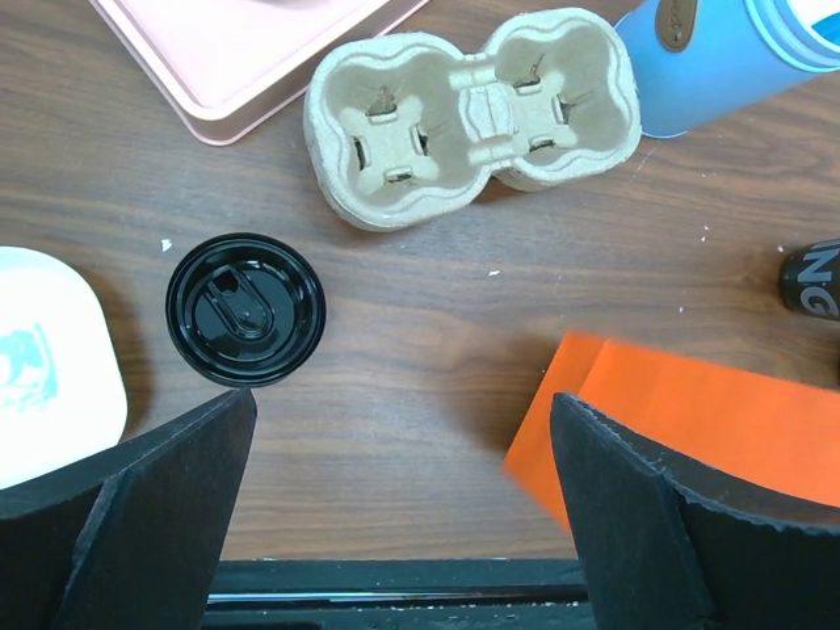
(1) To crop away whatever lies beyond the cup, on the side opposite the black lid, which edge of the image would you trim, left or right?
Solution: right
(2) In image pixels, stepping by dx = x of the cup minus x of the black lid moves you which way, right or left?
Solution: right
